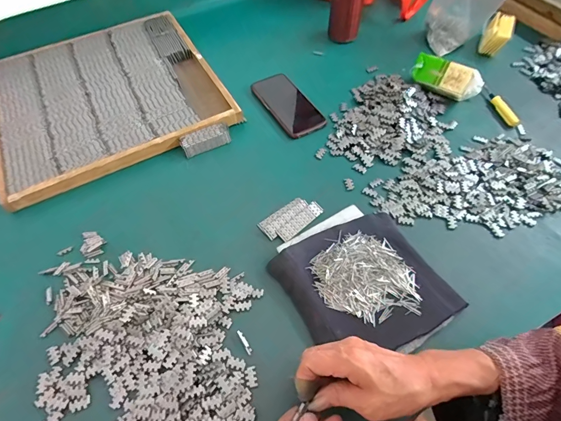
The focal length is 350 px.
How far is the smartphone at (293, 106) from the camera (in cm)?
64.8
